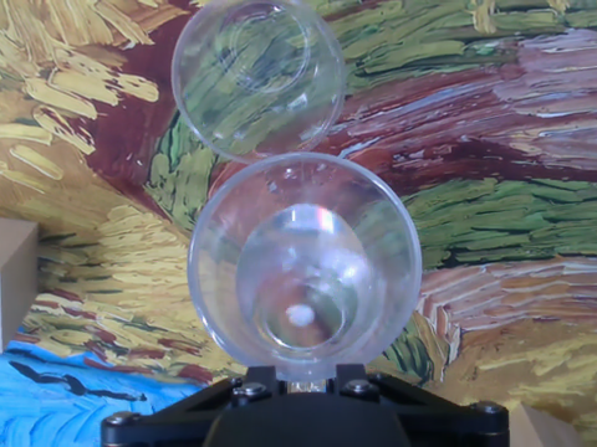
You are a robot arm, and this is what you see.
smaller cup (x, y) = 259,75
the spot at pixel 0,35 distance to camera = 31.7 cm
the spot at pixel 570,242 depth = 39.3 cm
